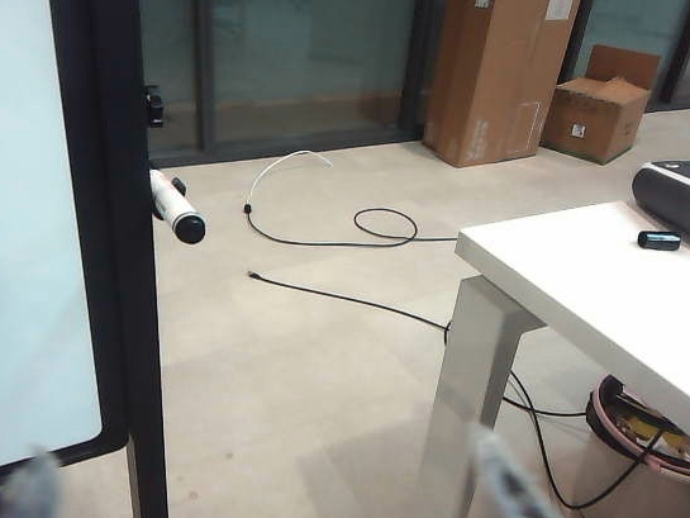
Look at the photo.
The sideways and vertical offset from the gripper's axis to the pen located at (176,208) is 0.068 meters to the left and 0.057 meters down.
